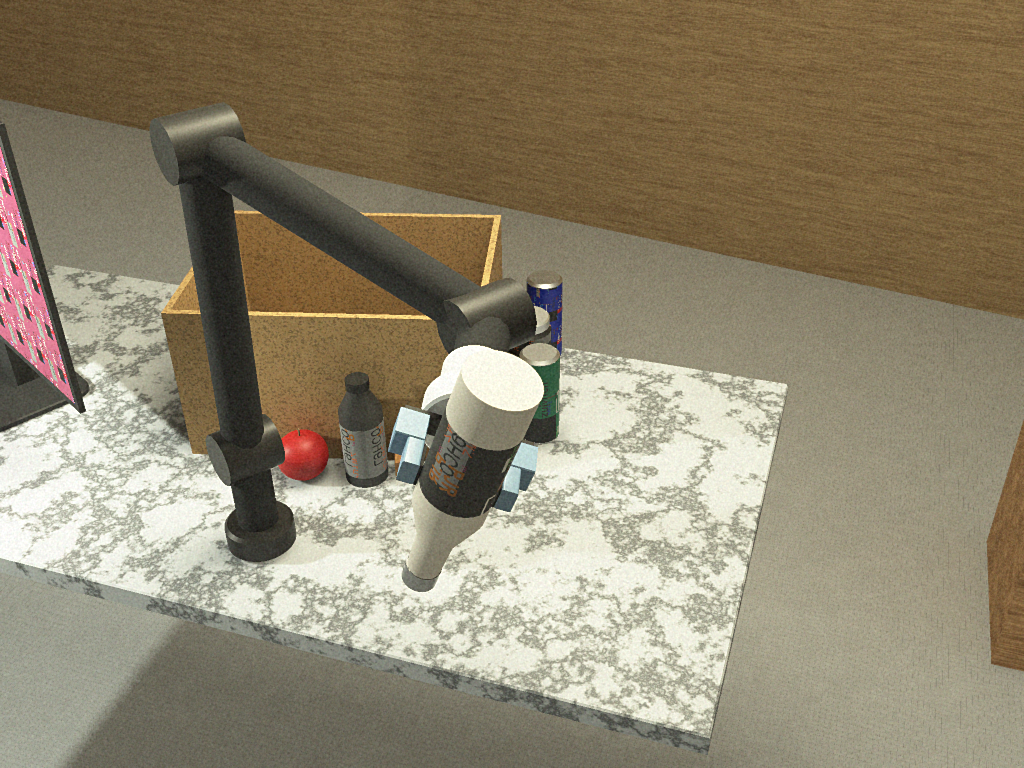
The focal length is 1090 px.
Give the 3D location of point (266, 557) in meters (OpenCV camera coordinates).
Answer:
(-0.291, 0.206, 1.291)

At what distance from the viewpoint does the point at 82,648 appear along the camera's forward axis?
2442mm

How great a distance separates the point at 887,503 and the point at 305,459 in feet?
6.227

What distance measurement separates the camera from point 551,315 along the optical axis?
1605 millimetres

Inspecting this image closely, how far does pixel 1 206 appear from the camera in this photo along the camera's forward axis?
1267mm

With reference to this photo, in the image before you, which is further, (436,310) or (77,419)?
(77,419)

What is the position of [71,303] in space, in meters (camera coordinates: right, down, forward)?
(-0.738, -0.135, 1.826)

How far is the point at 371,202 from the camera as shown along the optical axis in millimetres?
4410

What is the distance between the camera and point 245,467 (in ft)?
4.009

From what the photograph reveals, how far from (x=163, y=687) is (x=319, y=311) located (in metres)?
1.113

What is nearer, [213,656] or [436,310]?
[436,310]

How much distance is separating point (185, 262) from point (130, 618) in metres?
1.806

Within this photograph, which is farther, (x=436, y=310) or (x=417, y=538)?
(x=436, y=310)

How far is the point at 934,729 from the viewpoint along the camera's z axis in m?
2.226

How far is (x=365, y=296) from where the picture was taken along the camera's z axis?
1656mm

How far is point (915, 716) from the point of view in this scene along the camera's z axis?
2.253 metres

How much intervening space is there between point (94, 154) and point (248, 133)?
712 mm
